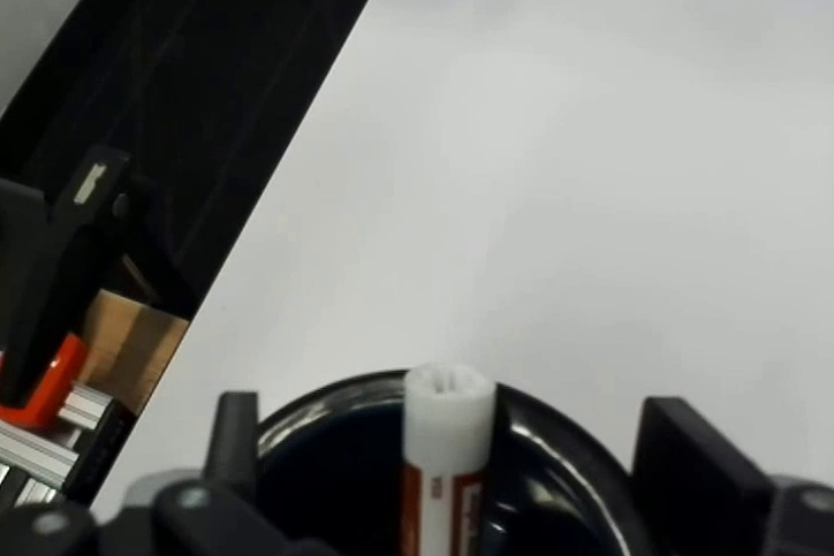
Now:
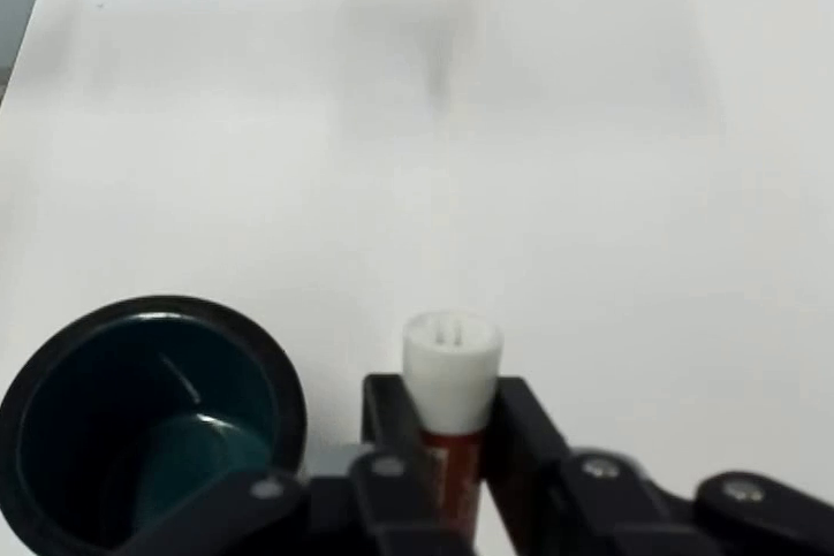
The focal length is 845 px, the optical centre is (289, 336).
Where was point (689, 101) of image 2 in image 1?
out of view
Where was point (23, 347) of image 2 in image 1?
[310, 364]
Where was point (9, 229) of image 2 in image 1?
[331, 194]
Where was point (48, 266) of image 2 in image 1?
[368, 259]
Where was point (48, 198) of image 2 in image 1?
[390, 162]
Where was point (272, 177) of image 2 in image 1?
[721, 205]
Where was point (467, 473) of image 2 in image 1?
moved
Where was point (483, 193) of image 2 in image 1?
out of view
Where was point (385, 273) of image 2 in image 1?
out of view
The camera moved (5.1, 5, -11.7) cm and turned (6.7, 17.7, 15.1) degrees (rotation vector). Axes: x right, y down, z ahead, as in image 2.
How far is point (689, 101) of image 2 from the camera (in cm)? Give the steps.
In image 1: out of view, so can't triangulate
Estimated depth ~ 45.1 cm
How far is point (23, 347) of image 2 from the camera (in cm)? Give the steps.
In image 1: (310, 364)
Lens distortion: small
Without the rotation = (310, 364) rotated by (-6.7, -17.7, -15.1) degrees = (65, 495)
Disparity in y = 495 - 347 = 148 px
Pixels from centre = 495 - 336 = 159 px
Depth = (focal length * move down - pixels from centre * move ahead) / disparity = (845 * 5 - 159 * (-11.7)) / 148 = (4225 - (-1860.3)) / 148 = 6085.3 / 148 = 41.1 cm
